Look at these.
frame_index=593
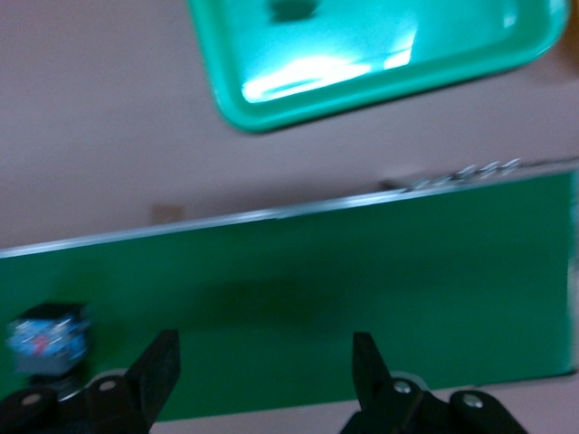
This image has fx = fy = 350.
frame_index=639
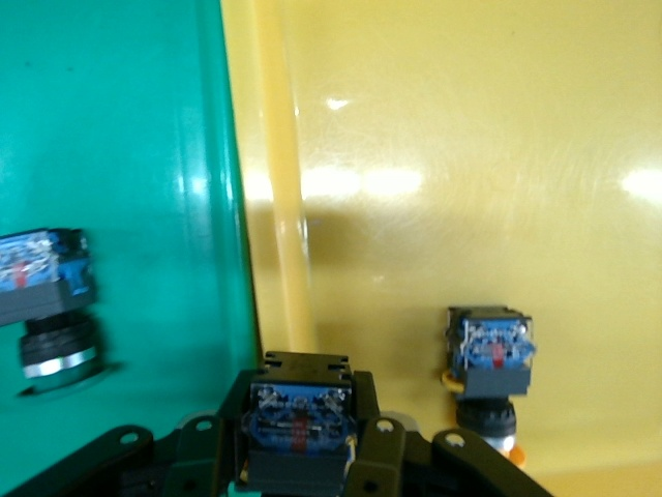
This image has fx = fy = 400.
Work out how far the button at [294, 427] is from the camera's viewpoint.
13.1 cm.
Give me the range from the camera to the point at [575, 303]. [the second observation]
21.9 cm.
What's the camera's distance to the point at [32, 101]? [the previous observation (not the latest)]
28.7 cm.
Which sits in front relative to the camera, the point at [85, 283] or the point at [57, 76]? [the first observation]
The point at [85, 283].
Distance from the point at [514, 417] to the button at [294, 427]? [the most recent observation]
12.5 cm.
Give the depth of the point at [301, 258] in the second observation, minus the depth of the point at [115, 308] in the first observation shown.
-4.6 cm.
